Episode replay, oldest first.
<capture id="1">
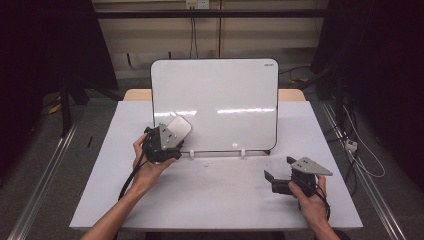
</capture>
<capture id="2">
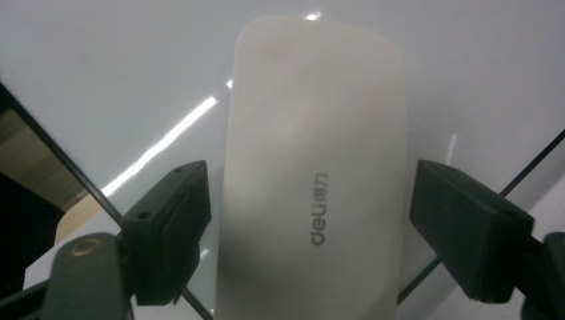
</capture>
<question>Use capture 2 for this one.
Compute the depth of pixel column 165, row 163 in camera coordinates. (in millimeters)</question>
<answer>113</answer>
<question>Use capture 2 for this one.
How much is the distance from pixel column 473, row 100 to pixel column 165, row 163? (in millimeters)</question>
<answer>137</answer>
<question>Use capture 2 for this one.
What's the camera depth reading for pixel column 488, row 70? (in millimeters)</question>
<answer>133</answer>
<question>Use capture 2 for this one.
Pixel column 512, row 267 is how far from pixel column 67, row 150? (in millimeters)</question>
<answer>142</answer>
